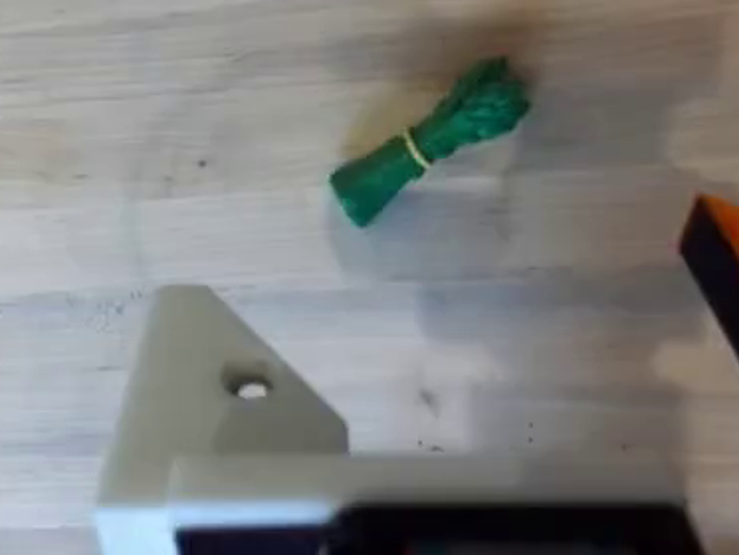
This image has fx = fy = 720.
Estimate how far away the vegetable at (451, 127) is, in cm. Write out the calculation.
Physical size ≈ 9.9 cm
Edge pixels: (342, 211), (519, 77)
Apparent size = √((519 - 342)² + (211 - 77)²) = 222 px
Distance from the camera = focal length × physical size / apparent size = 720 × 9.9 / 222 = 32.1 cm
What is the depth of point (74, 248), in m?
0.382
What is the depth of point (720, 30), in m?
0.313
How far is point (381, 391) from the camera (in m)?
0.359
